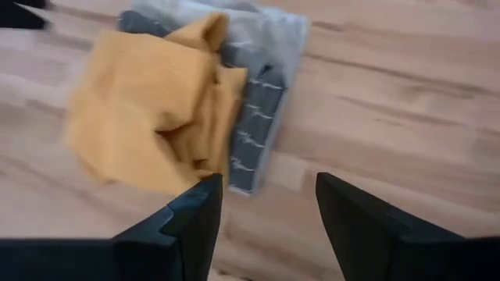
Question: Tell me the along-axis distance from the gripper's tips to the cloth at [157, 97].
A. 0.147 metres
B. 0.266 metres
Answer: A

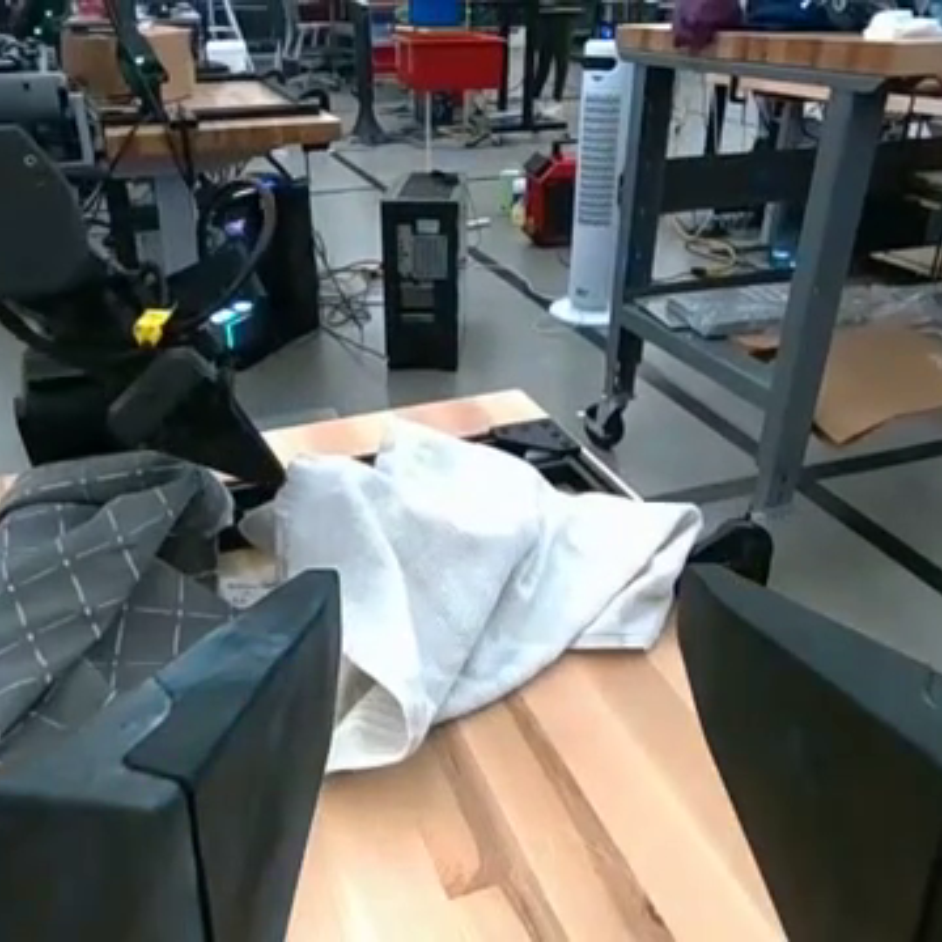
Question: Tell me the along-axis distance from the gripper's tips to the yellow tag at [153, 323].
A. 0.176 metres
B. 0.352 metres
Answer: B

